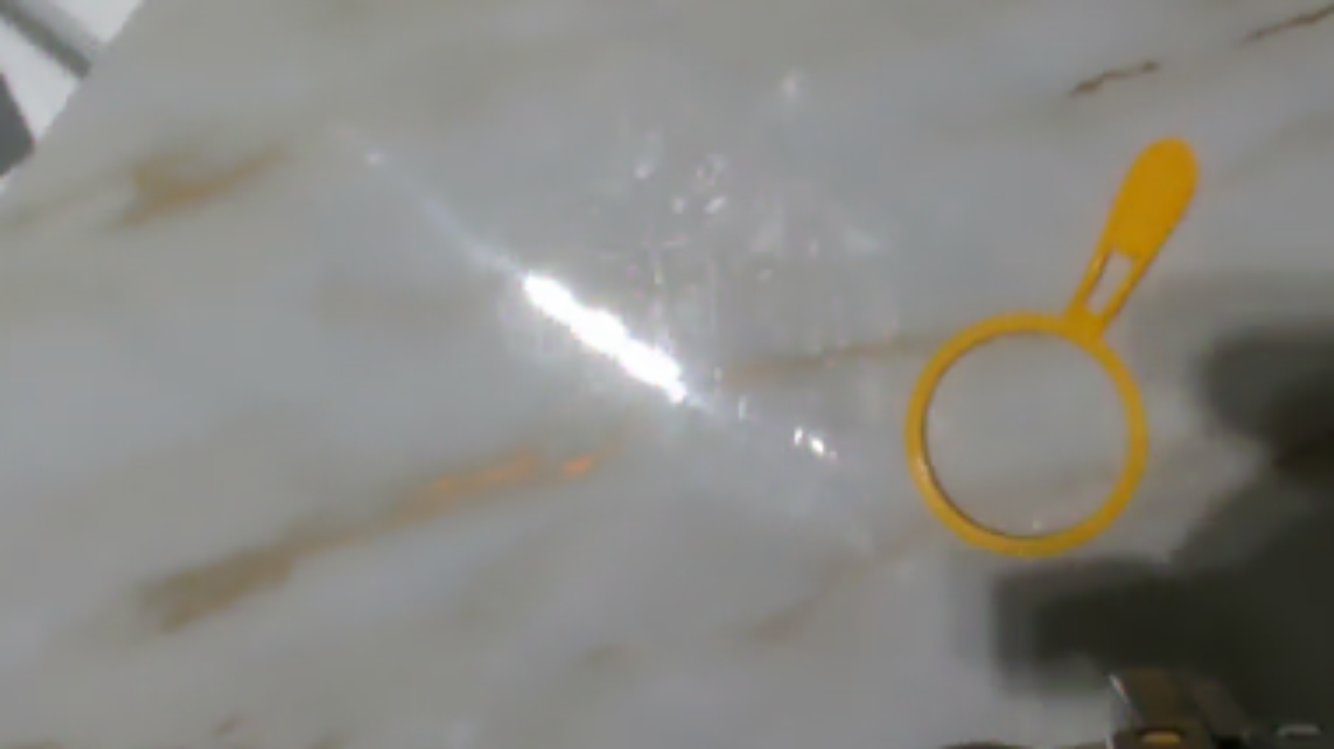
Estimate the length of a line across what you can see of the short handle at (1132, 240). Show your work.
Physical span ≈ 5.4 cm
Endpoints: (1085, 335), (1182, 141)
Span in pixels = √((1182 − 1085)² + (335 − 141)²) = 217 px
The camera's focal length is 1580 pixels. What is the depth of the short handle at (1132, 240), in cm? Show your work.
Distance = focal length × physical span / span in pixels = 1580 × 5.4 / 217 = 39.3 cm
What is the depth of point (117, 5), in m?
0.39
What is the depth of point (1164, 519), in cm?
39.5
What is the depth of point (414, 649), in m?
0.39
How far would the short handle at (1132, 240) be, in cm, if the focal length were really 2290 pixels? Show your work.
Distance = focal length × physical span / span in pixels = 2290 × 5.4 / 217 = 57.0 cm
